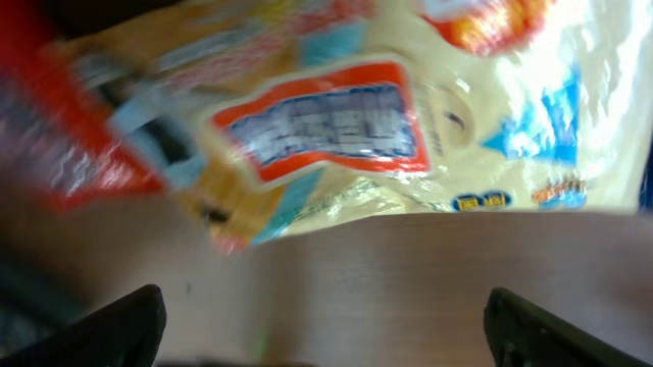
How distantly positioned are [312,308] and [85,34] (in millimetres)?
250

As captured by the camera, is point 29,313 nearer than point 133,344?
No

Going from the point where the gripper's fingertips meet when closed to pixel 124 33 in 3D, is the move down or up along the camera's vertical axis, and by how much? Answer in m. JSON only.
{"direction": "up", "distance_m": 0.092}

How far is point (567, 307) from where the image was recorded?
0.705 ft

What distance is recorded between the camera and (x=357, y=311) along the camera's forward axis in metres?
0.28

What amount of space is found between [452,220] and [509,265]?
5.2 centimetres

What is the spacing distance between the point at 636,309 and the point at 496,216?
11.8 centimetres

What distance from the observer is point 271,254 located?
0.816ft

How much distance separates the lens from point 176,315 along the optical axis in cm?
37.7

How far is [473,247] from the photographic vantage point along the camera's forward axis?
19.7 cm

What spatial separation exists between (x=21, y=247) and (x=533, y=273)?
0.47 meters

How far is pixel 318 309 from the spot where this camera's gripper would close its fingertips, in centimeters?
21.0

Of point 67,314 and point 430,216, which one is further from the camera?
point 67,314

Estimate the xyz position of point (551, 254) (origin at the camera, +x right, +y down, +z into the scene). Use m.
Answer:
(0.130, 0.041, 0.187)

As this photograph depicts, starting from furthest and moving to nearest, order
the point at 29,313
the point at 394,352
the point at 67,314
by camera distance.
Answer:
the point at 67,314 > the point at 29,313 > the point at 394,352

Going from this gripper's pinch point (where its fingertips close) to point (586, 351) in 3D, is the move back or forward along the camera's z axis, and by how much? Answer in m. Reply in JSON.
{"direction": "back", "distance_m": 0.034}

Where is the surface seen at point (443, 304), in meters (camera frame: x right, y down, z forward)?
(0.089, 0.090, 0.244)

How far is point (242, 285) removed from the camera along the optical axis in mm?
293

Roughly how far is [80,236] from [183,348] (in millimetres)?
240

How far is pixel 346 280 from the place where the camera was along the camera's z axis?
251 mm

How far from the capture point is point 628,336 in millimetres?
222

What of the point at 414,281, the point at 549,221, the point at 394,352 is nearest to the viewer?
the point at 549,221

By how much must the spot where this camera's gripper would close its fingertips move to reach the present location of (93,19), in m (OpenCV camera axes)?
(-0.104, -0.108, 0.053)

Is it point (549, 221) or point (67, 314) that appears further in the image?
point (67, 314)

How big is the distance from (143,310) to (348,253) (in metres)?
0.16

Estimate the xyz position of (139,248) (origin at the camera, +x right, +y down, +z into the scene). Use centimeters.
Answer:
(-16.2, 5.8, 29.0)

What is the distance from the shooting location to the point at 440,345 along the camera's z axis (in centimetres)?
28.7
